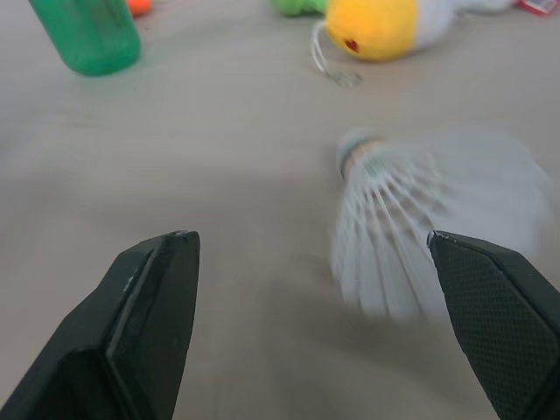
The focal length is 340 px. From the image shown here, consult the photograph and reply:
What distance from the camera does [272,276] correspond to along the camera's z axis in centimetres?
12.8

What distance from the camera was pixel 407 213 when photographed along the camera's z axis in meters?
0.137

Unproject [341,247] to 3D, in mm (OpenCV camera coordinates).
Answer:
(24, 14, 136)

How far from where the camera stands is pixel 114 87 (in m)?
0.287

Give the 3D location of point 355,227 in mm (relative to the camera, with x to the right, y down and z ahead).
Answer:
(30, 7, 139)

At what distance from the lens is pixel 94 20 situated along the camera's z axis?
0.269 m

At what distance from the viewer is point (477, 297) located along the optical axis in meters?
0.078

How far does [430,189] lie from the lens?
144mm

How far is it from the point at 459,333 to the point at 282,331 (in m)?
0.052

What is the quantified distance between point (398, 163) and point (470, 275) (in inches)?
3.21

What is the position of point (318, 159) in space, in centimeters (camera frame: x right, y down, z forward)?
(1.9, -2.5, 17.3)

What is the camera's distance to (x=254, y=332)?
11.1 centimetres

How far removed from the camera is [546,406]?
0.060 m

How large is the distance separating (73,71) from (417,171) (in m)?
0.332

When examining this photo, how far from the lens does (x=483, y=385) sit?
75 mm

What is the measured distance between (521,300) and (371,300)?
56mm

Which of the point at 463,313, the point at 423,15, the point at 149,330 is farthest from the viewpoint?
the point at 423,15

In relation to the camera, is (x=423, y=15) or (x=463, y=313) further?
(x=423, y=15)

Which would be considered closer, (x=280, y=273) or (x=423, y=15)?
(x=280, y=273)

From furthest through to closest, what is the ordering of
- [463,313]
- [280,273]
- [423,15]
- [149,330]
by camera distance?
[423,15] > [280,273] > [463,313] > [149,330]

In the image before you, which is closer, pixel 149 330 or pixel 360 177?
pixel 149 330

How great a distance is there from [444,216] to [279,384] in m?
0.086
